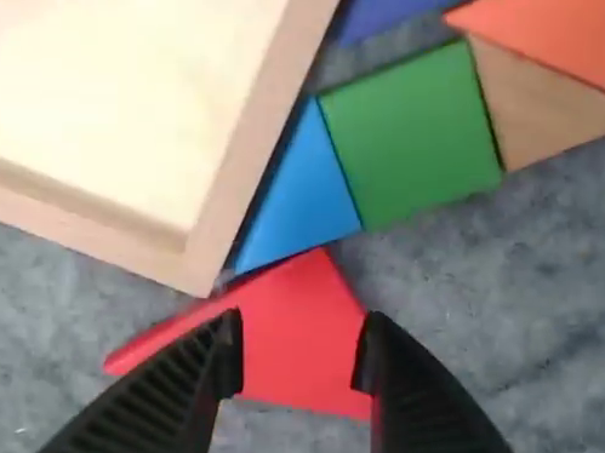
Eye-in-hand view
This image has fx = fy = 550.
closer one? point x=337, y=145 / point x=249, y=425
A. point x=337, y=145
B. point x=249, y=425
Answer: A
Give me the depth of point x=446, y=193.
A. 8 centimetres
B. 23 centimetres
C. 14 centimetres
Answer: C
Estimate the distance between the camera and point x=521, y=125.
A. 3 centimetres
B. 5 centimetres
C. 8 centimetres
D. 13 centimetres
Answer: D
Estimate depth: point x=551, y=6.
A. 25 centimetres
B. 13 centimetres
Answer: B
